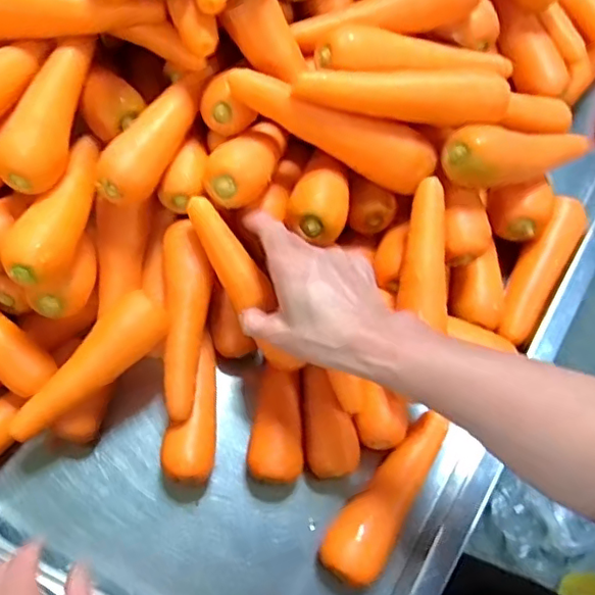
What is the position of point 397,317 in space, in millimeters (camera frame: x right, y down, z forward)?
(64, 18, 417)

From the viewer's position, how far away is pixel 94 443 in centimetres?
50.8

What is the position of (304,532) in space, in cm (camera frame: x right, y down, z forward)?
(0.3, 21.1, 50.3)

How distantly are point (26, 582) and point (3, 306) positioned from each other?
0.863 ft

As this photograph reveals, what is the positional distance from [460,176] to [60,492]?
43.7 cm

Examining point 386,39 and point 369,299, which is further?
point 386,39

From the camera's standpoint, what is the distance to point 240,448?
0.52 m

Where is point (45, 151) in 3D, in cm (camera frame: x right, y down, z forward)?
(-19.4, -10.7, 43.3)

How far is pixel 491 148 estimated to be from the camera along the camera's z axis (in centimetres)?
50.1

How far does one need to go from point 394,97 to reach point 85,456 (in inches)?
15.70

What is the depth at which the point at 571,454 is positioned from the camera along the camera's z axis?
1.140 ft

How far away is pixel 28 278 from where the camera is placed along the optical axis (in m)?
0.41

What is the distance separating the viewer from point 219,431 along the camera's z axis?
525mm

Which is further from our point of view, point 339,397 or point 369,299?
point 339,397

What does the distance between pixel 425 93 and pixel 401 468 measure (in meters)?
0.30

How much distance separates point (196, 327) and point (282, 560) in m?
0.22

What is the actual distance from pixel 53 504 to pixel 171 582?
128mm

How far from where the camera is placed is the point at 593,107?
2.409ft

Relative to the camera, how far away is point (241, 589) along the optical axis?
483mm

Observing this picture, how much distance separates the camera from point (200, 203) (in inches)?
18.48
